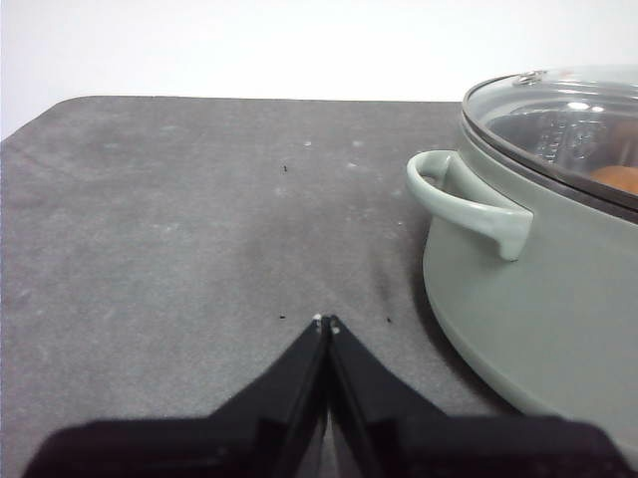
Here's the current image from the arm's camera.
<question>what is distance of the surface at (x=430, y=361) to the camera</question>
<answer>28.3 cm</answer>
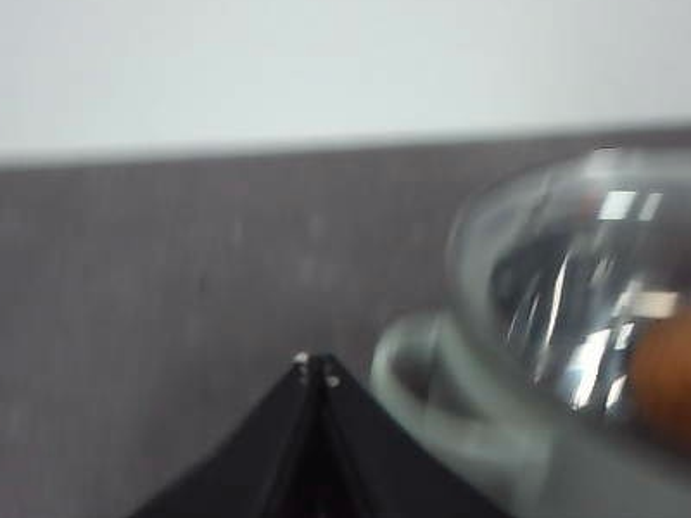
<question>what is distance of the surface at (x=583, y=275) to the camera</question>
<answer>38.4 cm</answer>
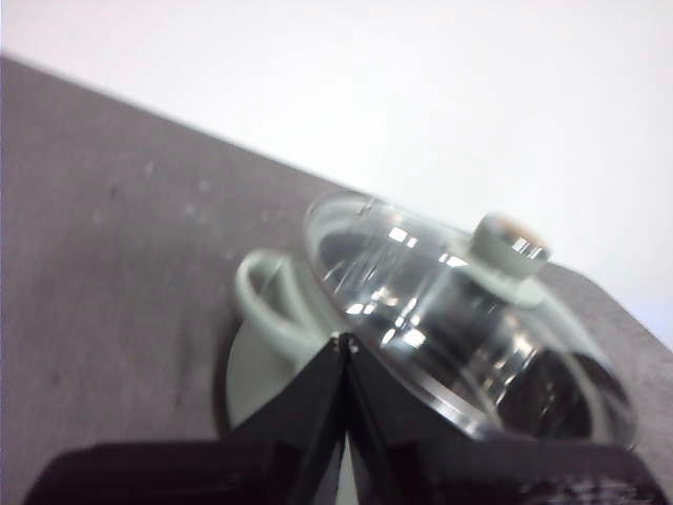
<question>what is distance of the surface at (x=547, y=180) to the camera</question>
<answer>96.2 cm</answer>
